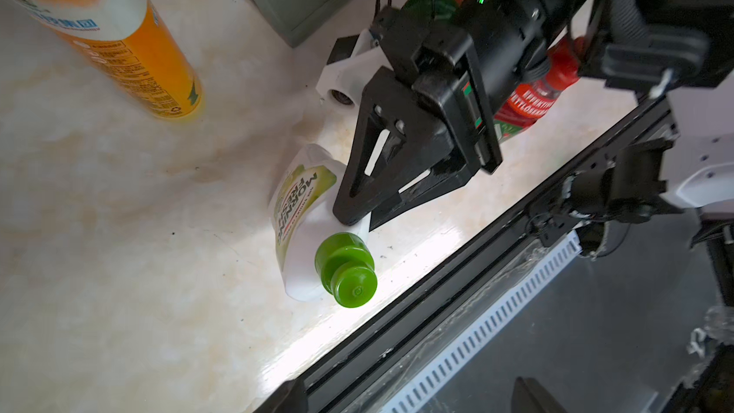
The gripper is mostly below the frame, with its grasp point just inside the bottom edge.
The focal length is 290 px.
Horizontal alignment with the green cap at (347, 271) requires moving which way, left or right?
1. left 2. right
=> 1.
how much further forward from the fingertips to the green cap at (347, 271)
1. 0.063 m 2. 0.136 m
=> 1.
